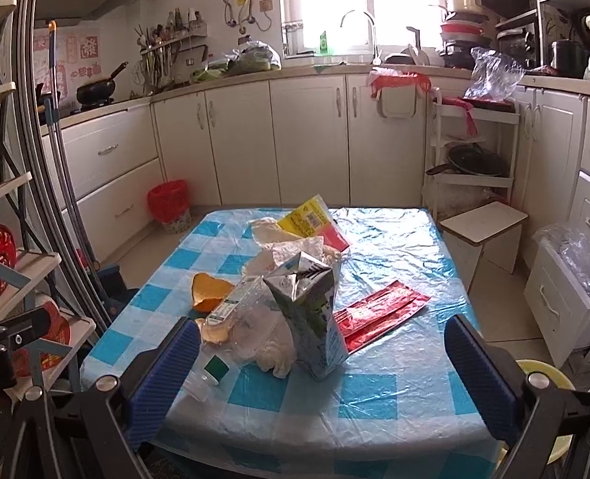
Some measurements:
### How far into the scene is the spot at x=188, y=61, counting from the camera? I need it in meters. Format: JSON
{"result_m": 1.68}

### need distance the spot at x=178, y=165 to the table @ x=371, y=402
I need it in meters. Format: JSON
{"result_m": 1.67}

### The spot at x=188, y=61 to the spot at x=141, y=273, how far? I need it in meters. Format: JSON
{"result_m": 1.41}

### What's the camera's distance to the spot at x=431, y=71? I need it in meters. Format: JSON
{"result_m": 1.17}

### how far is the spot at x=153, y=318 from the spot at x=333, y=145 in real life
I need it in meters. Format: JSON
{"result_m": 1.18}

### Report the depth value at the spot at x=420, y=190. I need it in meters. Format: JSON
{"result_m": 1.33}

